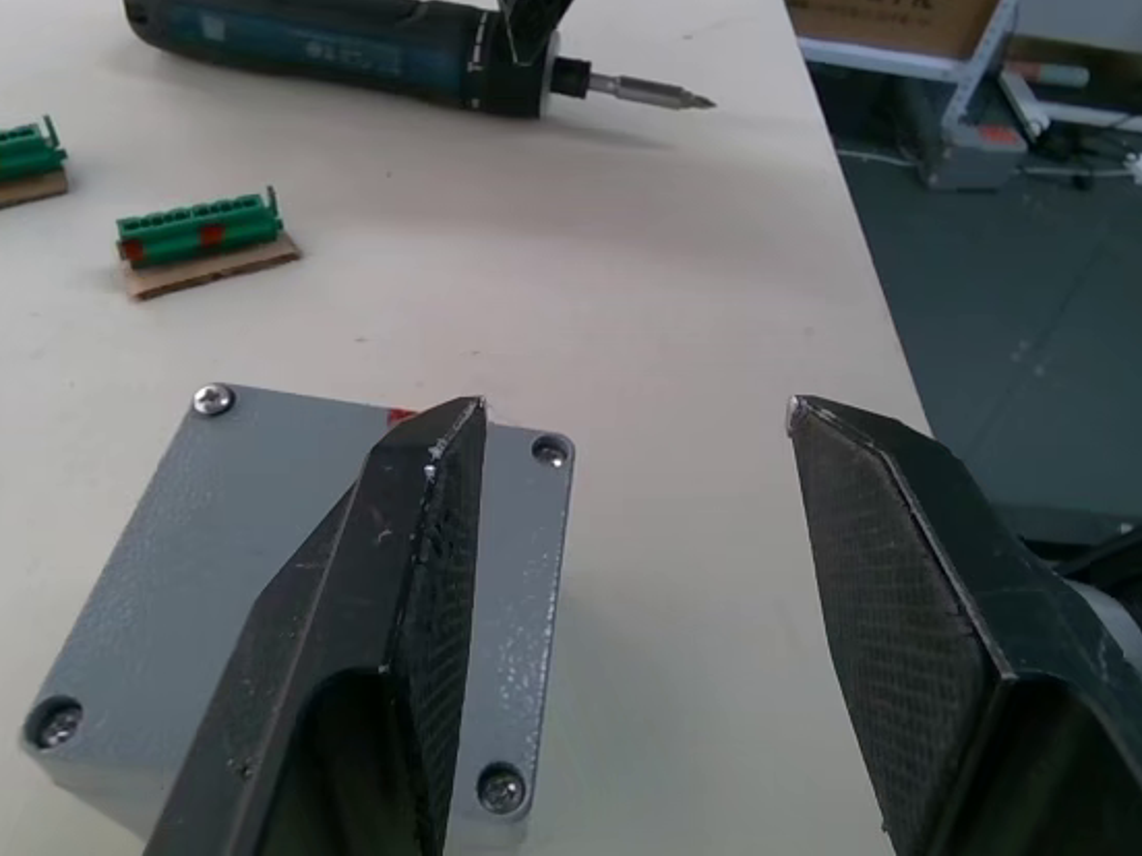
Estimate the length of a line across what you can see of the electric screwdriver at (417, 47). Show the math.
Real span ≈ 3.6 cm
Edges: (409, 94), (426, 0)
Span in the image = √((426 − 409)² + (94 − 0)²) = 96 px
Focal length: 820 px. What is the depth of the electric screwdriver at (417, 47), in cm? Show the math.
Distance = focal length × real span / span in the image = 820 × 3.6 / 96 = 30.8 cm
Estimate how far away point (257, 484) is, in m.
0.148
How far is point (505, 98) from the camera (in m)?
0.320
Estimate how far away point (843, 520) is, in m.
0.081
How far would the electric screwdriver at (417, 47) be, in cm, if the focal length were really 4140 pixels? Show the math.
Distance = focal length × real span / span in the image = 4140 × 3.6 / 96 = 155.2 cm
